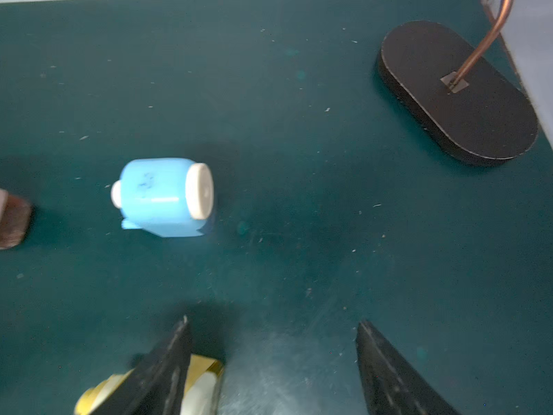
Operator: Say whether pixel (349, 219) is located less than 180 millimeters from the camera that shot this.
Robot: no
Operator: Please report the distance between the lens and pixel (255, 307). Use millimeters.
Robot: 246 millimeters
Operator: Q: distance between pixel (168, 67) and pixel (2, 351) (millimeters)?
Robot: 378 millimeters
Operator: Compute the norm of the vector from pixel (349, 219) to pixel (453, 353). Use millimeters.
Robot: 154 millimeters
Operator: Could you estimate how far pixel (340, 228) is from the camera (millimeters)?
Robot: 273 millimeters
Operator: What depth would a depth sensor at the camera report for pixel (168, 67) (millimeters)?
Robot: 344 millimeters
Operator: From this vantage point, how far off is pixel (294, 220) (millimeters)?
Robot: 276 millimeters
